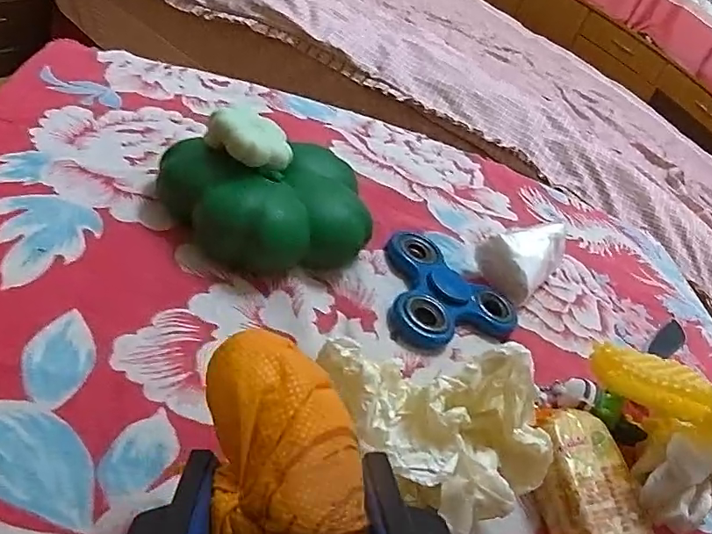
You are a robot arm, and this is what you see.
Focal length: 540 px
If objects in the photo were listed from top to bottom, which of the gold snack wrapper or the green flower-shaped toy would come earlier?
The green flower-shaped toy.
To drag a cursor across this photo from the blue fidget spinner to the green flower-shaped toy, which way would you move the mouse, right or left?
Left.
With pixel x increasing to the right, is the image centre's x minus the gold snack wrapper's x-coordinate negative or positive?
Negative.
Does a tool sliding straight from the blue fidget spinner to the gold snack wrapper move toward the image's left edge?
No.
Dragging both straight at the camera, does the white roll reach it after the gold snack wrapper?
Yes.
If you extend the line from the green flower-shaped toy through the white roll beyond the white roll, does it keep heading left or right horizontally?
Right.
